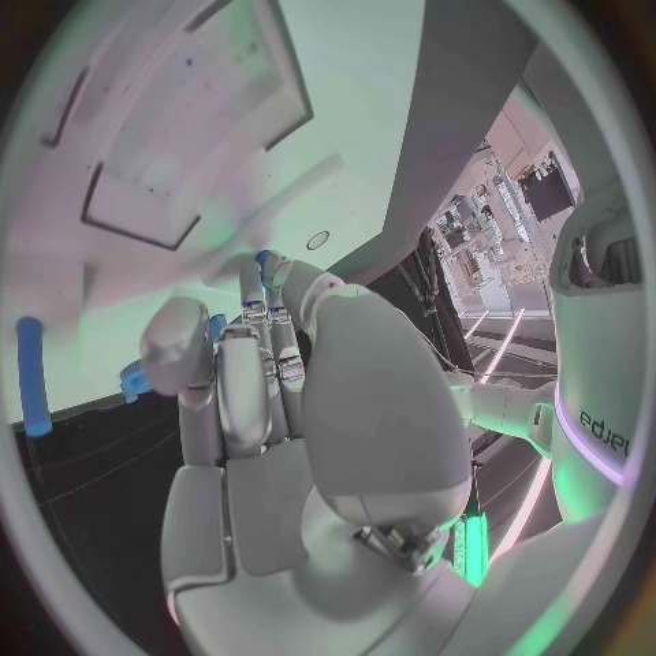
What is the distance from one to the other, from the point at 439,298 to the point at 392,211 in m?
1.34

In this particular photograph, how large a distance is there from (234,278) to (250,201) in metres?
0.07

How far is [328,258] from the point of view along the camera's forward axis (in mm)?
221

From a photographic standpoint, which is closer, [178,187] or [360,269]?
[178,187]

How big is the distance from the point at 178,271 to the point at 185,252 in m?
0.01

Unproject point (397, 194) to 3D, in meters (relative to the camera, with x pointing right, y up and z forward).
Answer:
(0.080, 0.113, 0.167)

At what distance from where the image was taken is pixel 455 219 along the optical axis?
2897mm

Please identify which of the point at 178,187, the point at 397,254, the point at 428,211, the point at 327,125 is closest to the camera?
the point at 178,187

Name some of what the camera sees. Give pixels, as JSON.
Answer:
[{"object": "blue peg", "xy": [33, 376]}]

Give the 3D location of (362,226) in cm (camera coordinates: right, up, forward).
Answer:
(4.6, 9.2, 19.5)

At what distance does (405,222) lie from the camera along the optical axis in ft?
0.86

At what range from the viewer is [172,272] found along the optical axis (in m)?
0.09

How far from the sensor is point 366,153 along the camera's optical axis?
0.10m

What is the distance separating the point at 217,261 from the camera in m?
0.11

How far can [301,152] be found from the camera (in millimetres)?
74

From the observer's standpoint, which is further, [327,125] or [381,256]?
[381,256]

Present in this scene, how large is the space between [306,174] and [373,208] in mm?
106

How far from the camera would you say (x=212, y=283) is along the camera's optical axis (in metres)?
0.12
